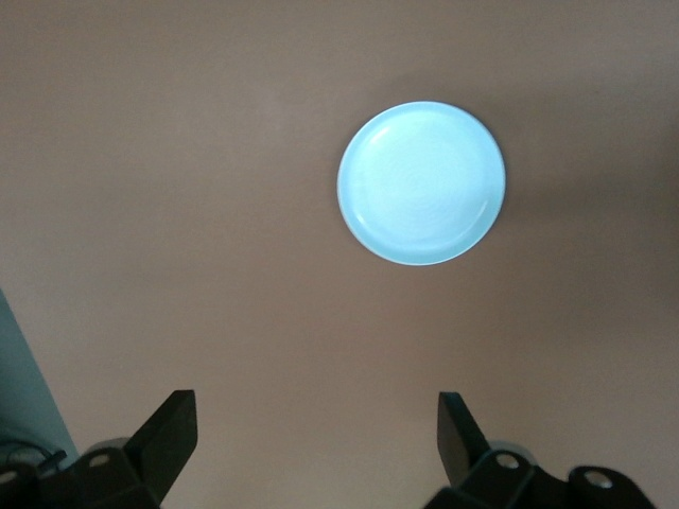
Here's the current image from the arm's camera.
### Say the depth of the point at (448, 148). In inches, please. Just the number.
18

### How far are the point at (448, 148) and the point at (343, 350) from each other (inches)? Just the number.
12

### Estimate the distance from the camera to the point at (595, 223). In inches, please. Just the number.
18

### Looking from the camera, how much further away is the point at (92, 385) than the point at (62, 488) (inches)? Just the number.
23

